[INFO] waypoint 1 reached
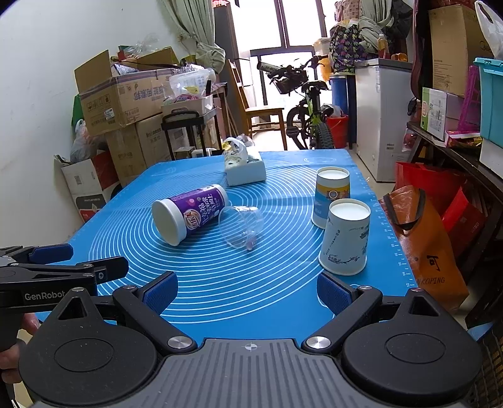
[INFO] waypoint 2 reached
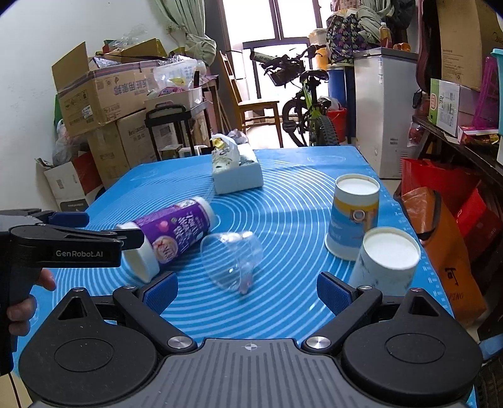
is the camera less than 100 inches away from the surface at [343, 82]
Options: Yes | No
Yes
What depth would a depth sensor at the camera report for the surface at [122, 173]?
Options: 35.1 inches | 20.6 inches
35.1 inches
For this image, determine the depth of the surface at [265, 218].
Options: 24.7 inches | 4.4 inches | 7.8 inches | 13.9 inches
13.9 inches
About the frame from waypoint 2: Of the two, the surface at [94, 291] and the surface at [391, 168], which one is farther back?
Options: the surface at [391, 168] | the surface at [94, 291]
the surface at [391, 168]
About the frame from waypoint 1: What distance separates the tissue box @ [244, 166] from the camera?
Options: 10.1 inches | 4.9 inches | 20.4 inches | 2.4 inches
20.4 inches
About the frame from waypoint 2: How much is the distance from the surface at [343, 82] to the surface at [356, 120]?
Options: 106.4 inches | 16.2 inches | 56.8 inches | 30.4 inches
16.2 inches
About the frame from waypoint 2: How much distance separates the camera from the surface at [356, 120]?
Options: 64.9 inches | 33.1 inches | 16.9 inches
64.9 inches
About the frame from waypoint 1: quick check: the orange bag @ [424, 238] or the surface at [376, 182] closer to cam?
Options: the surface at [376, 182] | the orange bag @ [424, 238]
the orange bag @ [424, 238]
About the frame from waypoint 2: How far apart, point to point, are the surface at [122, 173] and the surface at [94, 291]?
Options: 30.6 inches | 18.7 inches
30.6 inches
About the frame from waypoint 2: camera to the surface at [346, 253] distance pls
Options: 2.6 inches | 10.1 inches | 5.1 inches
10.1 inches
